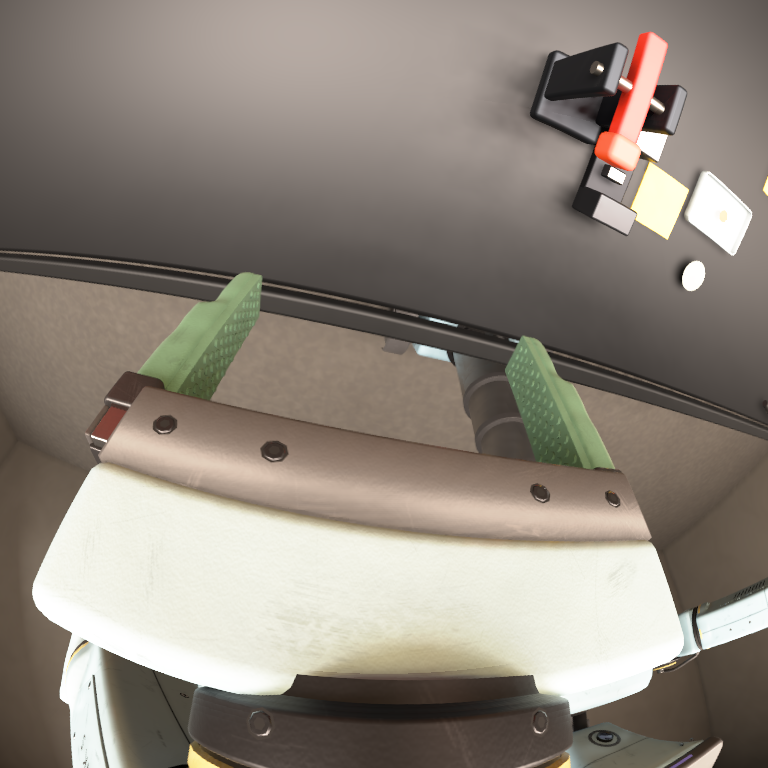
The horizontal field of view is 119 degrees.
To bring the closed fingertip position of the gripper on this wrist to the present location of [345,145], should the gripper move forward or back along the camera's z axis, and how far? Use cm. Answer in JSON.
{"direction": "forward", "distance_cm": 27.0}

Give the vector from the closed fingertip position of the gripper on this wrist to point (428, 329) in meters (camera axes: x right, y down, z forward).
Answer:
(0.066, -0.060, 0.417)

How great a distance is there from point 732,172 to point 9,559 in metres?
3.972

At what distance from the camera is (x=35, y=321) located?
1.453 metres

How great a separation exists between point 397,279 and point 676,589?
4.463 meters

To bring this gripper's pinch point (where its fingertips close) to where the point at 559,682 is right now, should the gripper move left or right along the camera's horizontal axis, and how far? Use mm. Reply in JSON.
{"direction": "right", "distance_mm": 22}

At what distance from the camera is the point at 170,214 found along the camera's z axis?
472 mm

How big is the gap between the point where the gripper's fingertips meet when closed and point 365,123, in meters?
0.405

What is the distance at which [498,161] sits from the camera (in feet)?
1.394

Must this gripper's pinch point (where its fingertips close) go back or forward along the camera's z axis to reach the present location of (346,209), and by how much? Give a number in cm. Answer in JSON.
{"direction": "forward", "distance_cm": 32.8}

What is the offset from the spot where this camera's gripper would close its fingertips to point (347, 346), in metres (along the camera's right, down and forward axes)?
(-0.158, -0.134, 1.400)

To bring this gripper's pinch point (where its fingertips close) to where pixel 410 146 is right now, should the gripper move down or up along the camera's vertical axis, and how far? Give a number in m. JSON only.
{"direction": "up", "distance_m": 0.291}

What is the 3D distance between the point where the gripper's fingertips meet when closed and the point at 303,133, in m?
0.419

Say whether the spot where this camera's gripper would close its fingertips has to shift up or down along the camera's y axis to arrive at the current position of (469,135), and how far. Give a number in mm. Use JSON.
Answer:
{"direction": "up", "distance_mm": 306}

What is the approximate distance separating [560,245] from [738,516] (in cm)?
387.1

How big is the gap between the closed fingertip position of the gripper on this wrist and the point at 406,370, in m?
1.474

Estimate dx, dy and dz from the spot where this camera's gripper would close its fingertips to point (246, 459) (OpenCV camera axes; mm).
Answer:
(-26, 37, -94)

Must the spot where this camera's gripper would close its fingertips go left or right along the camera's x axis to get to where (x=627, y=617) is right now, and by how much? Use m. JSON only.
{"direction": "right", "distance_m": 0.039}

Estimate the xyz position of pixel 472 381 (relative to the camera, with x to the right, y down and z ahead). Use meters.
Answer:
(0.216, -0.006, 0.882)

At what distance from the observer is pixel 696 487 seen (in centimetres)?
228.8
